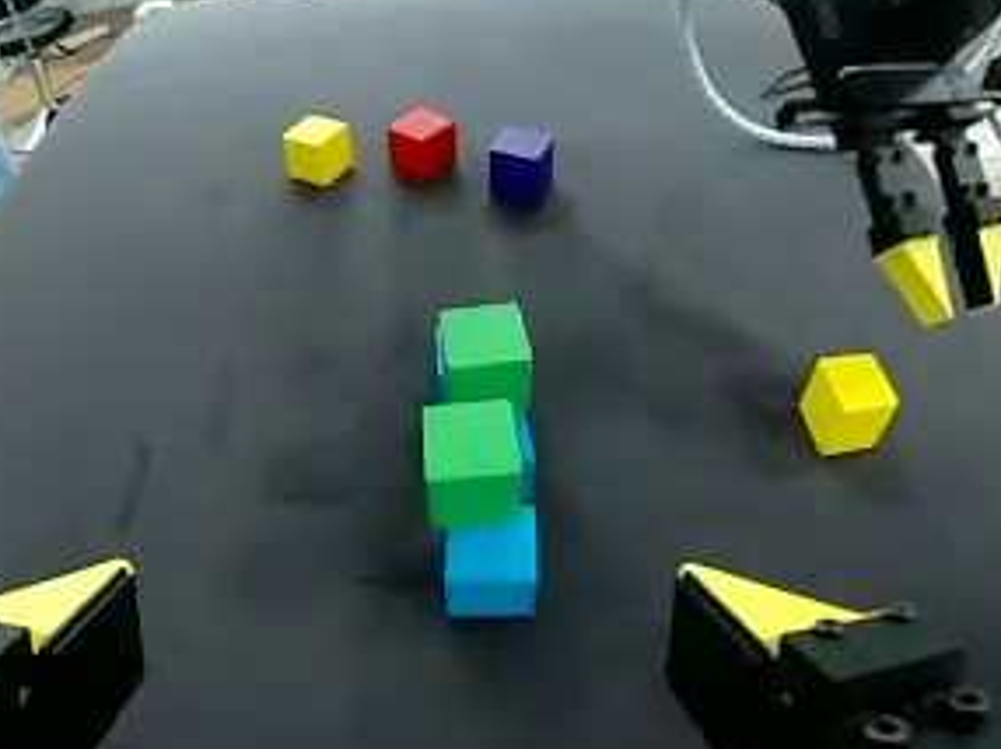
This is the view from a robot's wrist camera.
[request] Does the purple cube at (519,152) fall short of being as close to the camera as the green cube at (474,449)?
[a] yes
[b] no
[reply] [a]
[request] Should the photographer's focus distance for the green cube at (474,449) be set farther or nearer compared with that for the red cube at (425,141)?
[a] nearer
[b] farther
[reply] [a]
